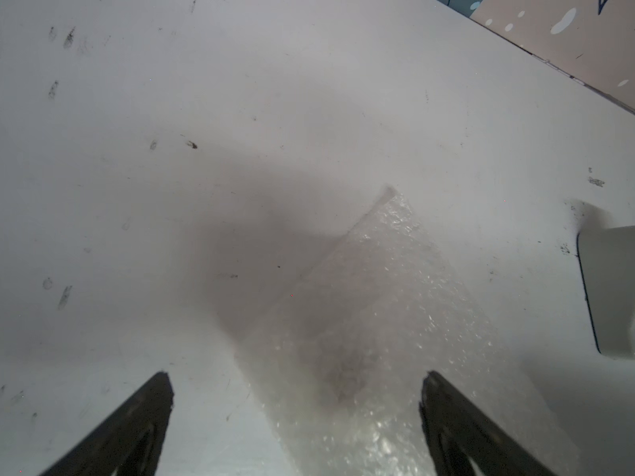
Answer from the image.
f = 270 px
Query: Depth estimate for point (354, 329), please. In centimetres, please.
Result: About 19.0 cm.
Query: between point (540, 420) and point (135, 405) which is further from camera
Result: Point (540, 420).
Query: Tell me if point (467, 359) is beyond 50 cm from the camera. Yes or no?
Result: No.
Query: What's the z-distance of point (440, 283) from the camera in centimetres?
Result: About 22.8 cm.
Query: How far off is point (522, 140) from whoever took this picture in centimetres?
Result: About 31.5 cm.
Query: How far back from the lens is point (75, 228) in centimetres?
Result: About 13.8 cm.
